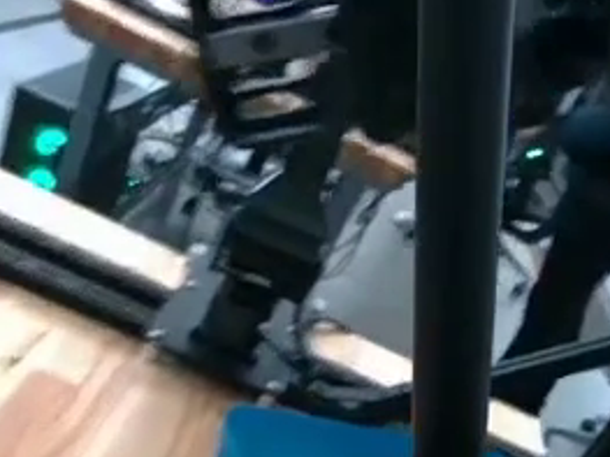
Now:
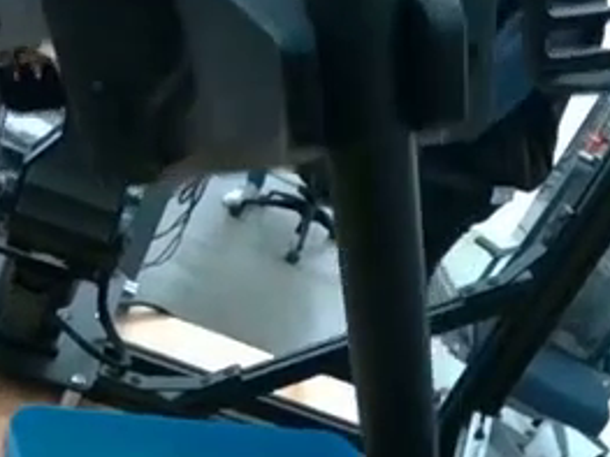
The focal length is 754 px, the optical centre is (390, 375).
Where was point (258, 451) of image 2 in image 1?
out of view
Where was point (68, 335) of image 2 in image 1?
[267, 345]
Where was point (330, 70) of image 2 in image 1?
moved
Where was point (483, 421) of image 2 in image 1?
out of view
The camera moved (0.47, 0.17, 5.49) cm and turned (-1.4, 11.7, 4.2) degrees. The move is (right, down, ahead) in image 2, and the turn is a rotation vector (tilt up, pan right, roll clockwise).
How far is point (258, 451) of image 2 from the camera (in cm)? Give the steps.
Same point in image 1: out of view, so can't triangulate
Estimated depth ≈ 55.5 cm
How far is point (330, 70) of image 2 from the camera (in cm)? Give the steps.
Same point in image 1: it moved, so can't triangulate
Estimated depth ≈ 8.7 cm
